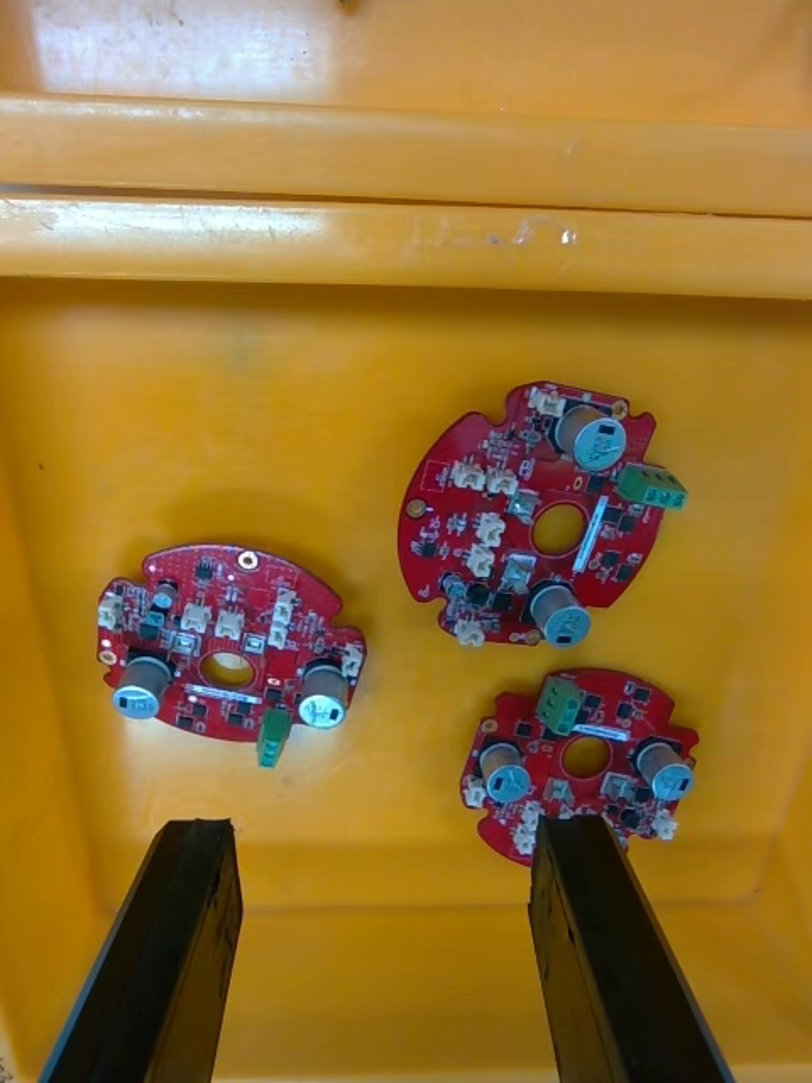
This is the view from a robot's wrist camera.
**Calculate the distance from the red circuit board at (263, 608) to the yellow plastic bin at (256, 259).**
Around 125 mm

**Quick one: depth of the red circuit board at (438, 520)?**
Around 210 mm

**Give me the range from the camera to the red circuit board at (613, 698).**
Around 254 mm

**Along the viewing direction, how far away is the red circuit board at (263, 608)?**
Around 226 mm

